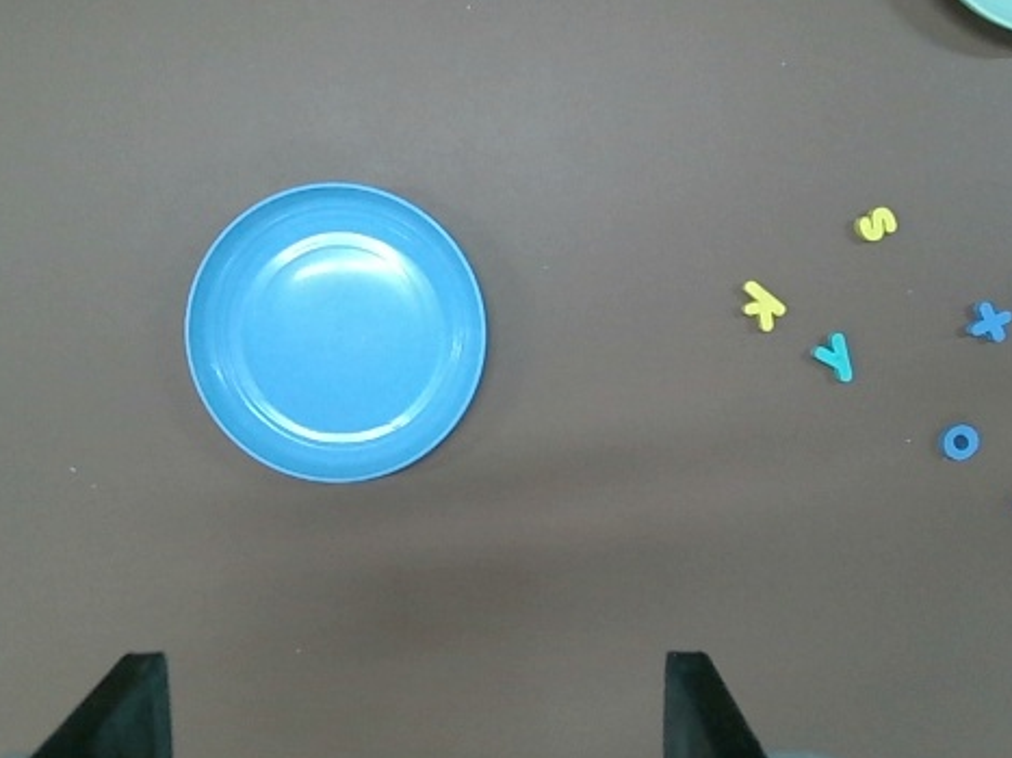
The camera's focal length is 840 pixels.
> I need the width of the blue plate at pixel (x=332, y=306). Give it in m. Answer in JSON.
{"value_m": 0.195}
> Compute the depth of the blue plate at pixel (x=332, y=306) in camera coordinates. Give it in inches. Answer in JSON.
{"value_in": 22.3}
